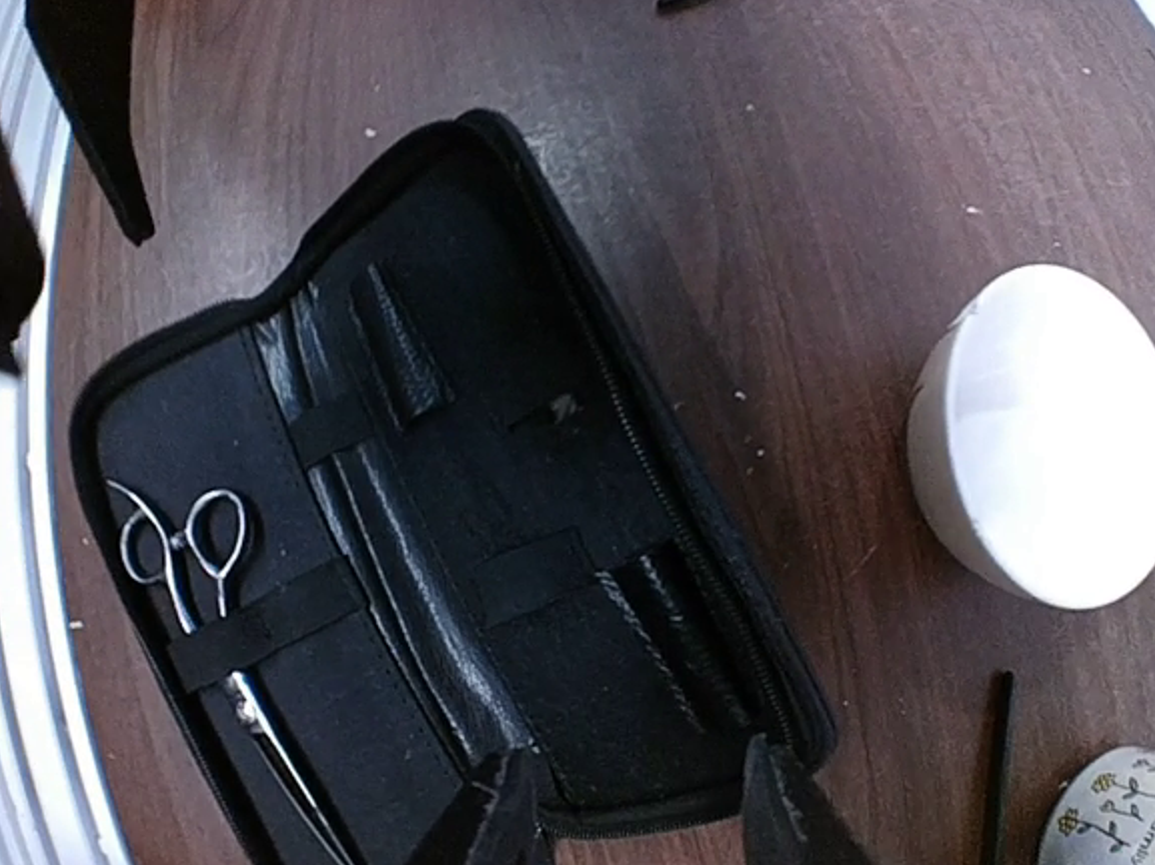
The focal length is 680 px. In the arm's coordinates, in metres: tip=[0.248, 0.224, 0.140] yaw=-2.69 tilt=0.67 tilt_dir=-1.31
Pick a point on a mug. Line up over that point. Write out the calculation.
Mug: pixel (1153, 821)
Where the gripper would land: (588, 687)
Error right in the image ~ 0.205 m
Error up in the image ~ -0.077 m
Image right, in the arm's axes = (cos(yaw), sin(yaw)) = (cos(-2.69), sin(-2.69)) = (-0.900, -0.436)
Image up, in the arm's axes = (-sin(yaw), cos(yaw)) = (0.436, -0.900)
Move = error right * image right + error up * image up = 0.205 * (-0.900, -0.436) + (-0.077) * (0.436, -0.900) = (-0.218, -0.020) m
Goal = tip + move = (0.248, 0.224) + (-0.218, -0.020) = (0.030, 0.204) m
Length of the move = sqrt((-0.218)**2 + (-0.020)**2) = 0.219 m
Lined up already (within 0.02 m)? 0.219 >= 0.02, so no
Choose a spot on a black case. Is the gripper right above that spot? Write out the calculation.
Black case: pixel (501, 561)
Where the gripper would land: (588, 687)
Error right in the image ~ -0.025 m
Error up in the image ~ 0.036 m
Image right, in the arm's axes = (cos(yaw), sin(yaw)) = (cos(-2.69), sin(-2.69)) = (-0.900, -0.436)
Image up, in the arm's axes = (-sin(yaw), cos(yaw)) = (0.436, -0.900)
Move = error right * image right + error up * image up = -0.025 * (-0.900, -0.436) + 0.036 * (0.436, -0.900) = (0.038, -0.021) m
Goal = tip + move = (0.248, 0.224) + (0.038, -0.021) = (0.286, 0.203) m
Length of the move = sqrt(0.038**2 + (-0.021)**2) = 0.043 m
Lined up (within 0.02 m)? 0.043 >= 0.02, so no
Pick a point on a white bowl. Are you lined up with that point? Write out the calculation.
White bowl: pixel (1043, 421)
Where the gripper would land: (588, 687)
Error right in the image ~ 0.141 m
Error up in the image ~ 0.074 m
Image right, in the arm's axes = (cos(yaw), sin(yaw)) = (cos(-2.69), sin(-2.69)) = (-0.900, -0.436)
Image up, in the arm's axes = (-sin(yaw), cos(yaw)) = (0.436, -0.900)
Move = error right * image right + error up * image up = 0.141 * (-0.900, -0.436) + 0.074 * (0.436, -0.900) = (-0.095, -0.128) m
Goal = tip + move = (0.248, 0.224) + (-0.095, -0.128) = (0.153, 0.096) m
Length of the move = sqrt((-0.095)**2 + (-0.128)**2) = 0.159 m
Lined up (within 0.02 m)? 0.159 >= 0.02, so no
